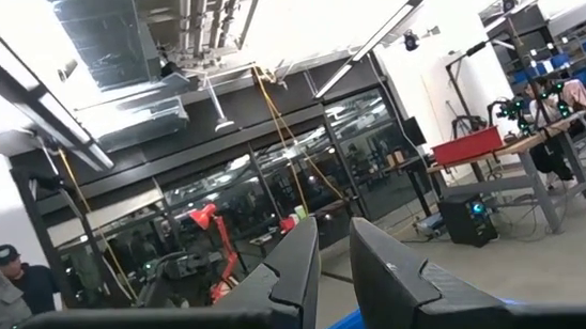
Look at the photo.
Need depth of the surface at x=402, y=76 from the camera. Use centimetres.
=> 521.2 centimetres from the camera.
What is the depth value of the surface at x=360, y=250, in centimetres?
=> That's 9.2 centimetres.
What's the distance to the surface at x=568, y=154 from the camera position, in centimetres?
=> It's about 318.4 centimetres away.
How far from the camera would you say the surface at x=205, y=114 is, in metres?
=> Its depth is about 5.088 metres.
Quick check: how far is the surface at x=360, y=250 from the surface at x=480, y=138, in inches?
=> About 146.4 inches, straight-line.
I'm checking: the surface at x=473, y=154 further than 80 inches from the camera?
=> Yes.
